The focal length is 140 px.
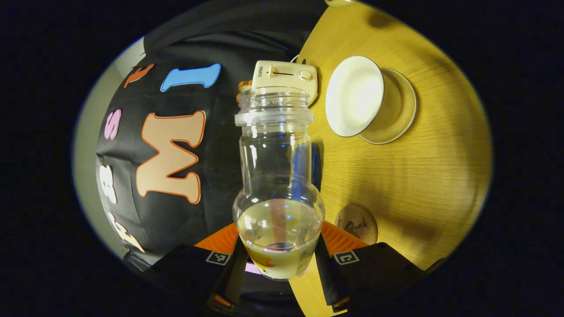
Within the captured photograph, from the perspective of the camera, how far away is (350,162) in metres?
0.215

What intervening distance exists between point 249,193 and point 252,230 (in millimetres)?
28

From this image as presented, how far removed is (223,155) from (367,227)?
512 mm

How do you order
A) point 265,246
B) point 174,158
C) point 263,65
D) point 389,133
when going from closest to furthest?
point 265,246
point 389,133
point 263,65
point 174,158

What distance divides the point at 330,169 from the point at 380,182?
5.42 inches

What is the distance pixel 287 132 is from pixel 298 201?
47 mm

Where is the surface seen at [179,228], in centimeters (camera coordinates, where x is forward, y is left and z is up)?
(44.4, 47.0, -34.9)

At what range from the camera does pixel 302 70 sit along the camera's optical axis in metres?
0.295

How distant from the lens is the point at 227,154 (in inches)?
20.14

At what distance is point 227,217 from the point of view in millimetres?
518

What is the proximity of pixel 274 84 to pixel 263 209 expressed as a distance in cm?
32.9

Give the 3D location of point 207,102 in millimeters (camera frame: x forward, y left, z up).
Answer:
(476, 313, 274)

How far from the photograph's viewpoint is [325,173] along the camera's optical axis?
297mm

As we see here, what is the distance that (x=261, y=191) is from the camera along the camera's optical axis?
0.267ft

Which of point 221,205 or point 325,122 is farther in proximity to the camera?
point 221,205

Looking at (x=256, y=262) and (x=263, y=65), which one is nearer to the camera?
(x=256, y=262)

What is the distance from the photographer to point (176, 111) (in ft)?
1.418

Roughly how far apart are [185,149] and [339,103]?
1.741 feet

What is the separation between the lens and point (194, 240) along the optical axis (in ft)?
1.530

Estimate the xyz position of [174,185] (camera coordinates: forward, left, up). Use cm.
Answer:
(43.3, 43.0, -10.9)

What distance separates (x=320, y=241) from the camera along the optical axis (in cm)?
9.5

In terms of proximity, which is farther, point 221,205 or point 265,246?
point 221,205

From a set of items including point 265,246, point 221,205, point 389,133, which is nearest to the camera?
point 265,246
